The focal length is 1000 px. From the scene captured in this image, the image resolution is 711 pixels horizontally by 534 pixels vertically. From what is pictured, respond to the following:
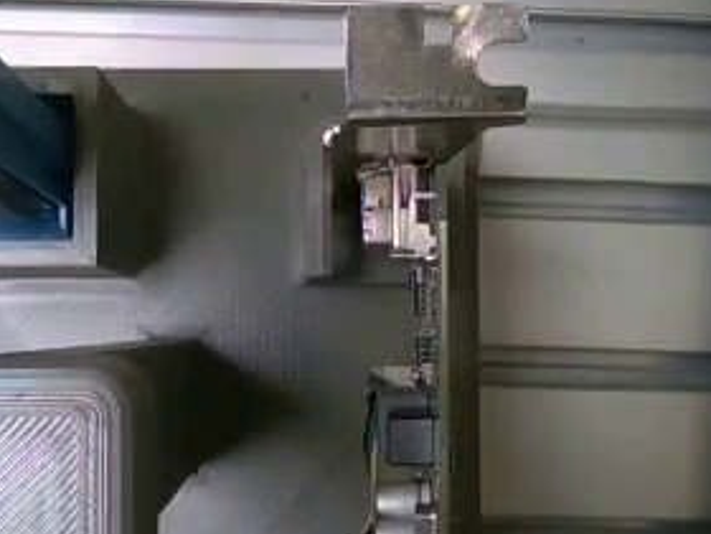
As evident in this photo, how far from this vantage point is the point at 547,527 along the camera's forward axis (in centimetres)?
23.5

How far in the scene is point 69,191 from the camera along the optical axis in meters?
0.19

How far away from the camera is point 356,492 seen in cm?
22.7

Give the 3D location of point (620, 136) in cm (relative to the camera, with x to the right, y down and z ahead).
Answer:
(6.3, -3.1, 24.2)

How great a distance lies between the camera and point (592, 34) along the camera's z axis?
0.798 feet

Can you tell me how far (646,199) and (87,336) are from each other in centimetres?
13.5

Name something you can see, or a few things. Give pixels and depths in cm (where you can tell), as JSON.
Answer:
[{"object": "gpu", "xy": [432, 316]}, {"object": "grey holder", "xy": [219, 240], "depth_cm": 22.9}]

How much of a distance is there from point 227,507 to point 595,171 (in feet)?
0.38

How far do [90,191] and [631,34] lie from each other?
13.5 cm

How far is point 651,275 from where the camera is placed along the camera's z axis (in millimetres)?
240

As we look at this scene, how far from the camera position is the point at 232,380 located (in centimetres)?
22.7

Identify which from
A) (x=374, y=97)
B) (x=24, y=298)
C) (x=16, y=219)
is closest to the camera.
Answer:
(x=374, y=97)

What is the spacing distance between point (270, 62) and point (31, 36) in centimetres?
5.7

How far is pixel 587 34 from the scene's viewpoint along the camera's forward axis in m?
0.24

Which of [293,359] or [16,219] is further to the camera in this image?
[293,359]

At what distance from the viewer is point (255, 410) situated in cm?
22.7

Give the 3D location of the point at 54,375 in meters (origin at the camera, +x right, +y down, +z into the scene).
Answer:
(-0.026, 0.009, 0.087)

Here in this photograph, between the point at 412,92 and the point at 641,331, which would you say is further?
the point at 641,331
